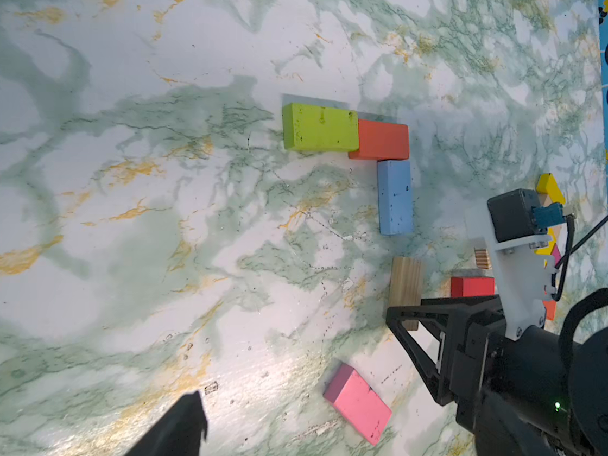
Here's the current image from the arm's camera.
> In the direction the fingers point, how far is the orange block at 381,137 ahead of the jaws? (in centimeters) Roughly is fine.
~24 centimeters
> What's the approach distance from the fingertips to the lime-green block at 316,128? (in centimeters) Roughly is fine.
~20 centimeters
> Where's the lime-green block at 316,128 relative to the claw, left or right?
left
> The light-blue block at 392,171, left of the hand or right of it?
right
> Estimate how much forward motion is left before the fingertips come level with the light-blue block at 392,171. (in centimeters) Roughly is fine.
~23 centimeters
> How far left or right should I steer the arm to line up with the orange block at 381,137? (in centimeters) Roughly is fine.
4 centimeters right
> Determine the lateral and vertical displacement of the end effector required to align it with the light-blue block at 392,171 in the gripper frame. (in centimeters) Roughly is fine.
5 centimeters right, then 3 centimeters down
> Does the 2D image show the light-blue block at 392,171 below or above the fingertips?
above
